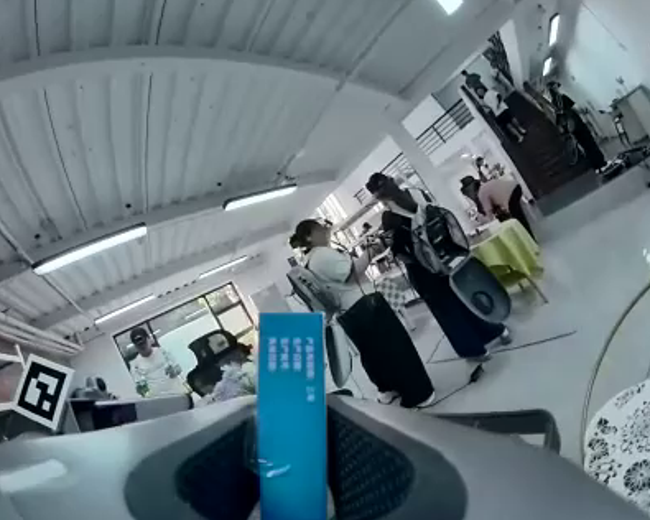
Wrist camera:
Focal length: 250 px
how much deeper in the frame is the spot at 336,69 than the spot at 399,384
[A] 0.33 meters
[B] 1.51 meters
[C] 0.71 meters
C
how much deeper in the frame is the spot at 264,119 than the spot at 440,242
[A] 0.63 meters
[B] 0.91 meters
[C] 1.30 meters
B
how much deeper in the frame is the spot at 433,356 than the spot at 338,320
[A] 0.16 meters
[B] 0.29 meters
[C] 0.53 meters
[D] 0.96 meters
C
Is the spot at 183,168 out past 1.1 meters from the camera?
[A] Yes
[B] No
A
